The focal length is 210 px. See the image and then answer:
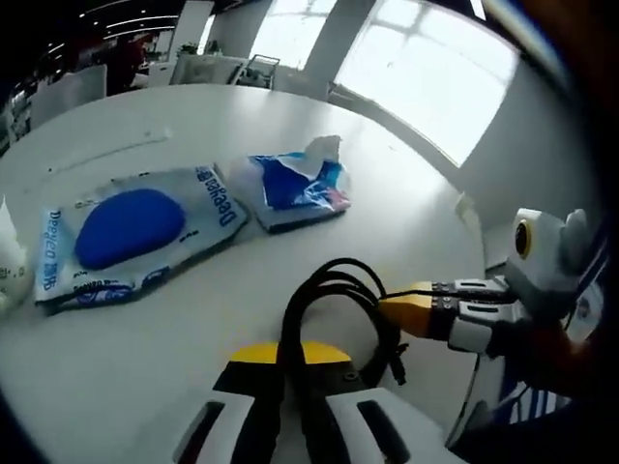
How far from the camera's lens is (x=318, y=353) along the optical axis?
9.6 cm

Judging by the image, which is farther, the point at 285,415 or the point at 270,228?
the point at 270,228

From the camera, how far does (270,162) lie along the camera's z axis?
0.648 feet

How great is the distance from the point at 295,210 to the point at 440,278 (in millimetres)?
219

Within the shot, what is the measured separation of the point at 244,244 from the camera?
0.573ft

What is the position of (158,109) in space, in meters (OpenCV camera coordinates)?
(-0.324, -0.303, 0.303)

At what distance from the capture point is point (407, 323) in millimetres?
125

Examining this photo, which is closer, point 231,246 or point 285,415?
point 285,415

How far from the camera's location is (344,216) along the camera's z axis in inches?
9.47

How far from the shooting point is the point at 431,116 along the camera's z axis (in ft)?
4.421

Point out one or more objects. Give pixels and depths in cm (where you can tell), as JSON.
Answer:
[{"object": "white worktop", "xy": [175, 319], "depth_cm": 11.8}, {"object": "black cable", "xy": [333, 309]}]

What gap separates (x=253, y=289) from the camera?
0.152 metres

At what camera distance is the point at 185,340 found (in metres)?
0.112

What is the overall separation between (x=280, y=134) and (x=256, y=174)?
0.598 feet

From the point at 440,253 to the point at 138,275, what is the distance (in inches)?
14.90

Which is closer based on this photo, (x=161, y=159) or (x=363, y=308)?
(x=363, y=308)

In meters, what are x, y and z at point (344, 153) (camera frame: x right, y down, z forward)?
(0.085, -0.176, 0.366)

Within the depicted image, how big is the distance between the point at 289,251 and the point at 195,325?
102mm
